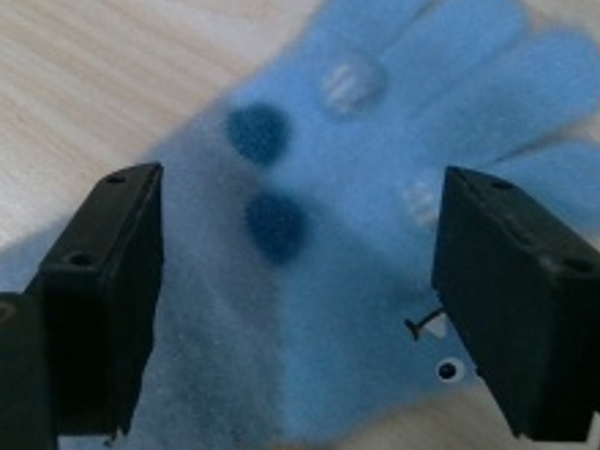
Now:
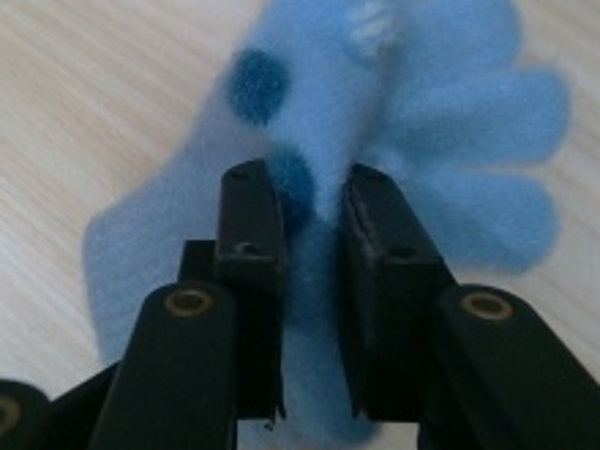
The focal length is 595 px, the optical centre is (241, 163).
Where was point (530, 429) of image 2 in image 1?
on the gripper
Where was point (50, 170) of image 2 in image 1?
out of view
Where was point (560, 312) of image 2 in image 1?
out of view
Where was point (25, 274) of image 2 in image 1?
out of view
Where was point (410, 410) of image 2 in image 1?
on the gripper
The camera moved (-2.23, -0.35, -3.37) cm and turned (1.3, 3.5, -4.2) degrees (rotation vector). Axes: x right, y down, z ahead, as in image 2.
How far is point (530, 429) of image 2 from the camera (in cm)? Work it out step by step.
Match in image 1: it moves with the camera, so can't triangulate
Depth by eye ≈ 4.9 cm
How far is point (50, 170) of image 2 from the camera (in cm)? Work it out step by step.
Match in image 1: out of view, so can't triangulate
Depth by eye ≈ 17.1 cm
